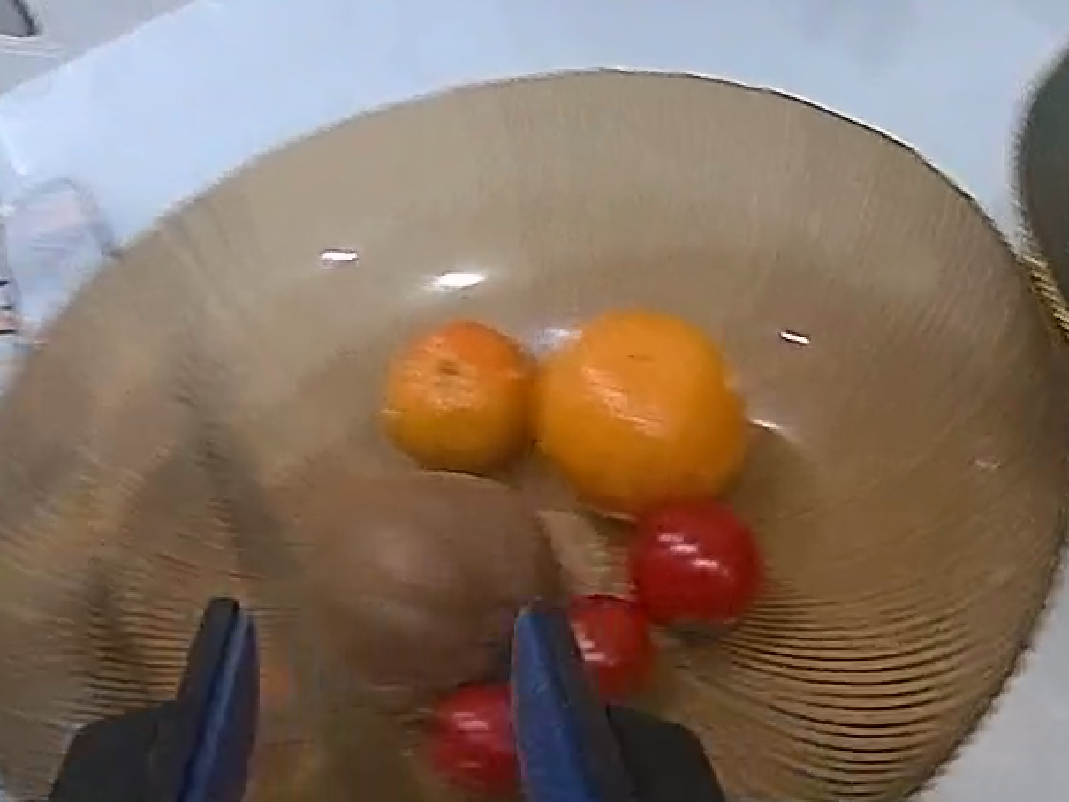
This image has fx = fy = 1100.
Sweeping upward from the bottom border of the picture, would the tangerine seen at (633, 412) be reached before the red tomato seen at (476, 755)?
no
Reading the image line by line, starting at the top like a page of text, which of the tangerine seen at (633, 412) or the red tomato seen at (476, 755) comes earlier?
the tangerine
